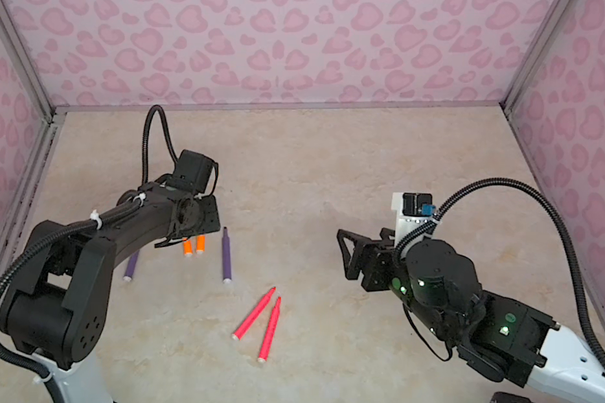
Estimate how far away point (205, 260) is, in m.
0.966
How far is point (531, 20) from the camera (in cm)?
108.0
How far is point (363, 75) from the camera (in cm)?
120.2
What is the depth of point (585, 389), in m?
0.484
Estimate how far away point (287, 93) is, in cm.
124.4
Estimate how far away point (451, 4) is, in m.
1.052
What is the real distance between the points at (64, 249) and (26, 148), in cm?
74.6
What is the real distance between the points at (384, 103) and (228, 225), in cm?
54.1
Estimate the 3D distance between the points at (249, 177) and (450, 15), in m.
0.573
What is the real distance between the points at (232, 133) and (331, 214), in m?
0.320
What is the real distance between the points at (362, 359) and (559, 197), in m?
0.615
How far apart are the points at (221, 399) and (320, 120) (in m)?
0.664
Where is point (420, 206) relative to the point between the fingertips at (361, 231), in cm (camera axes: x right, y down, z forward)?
5.3, -5.3, -11.7
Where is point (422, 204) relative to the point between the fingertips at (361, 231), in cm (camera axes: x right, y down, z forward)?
5.6, -5.6, -11.6
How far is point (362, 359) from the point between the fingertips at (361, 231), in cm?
25.4
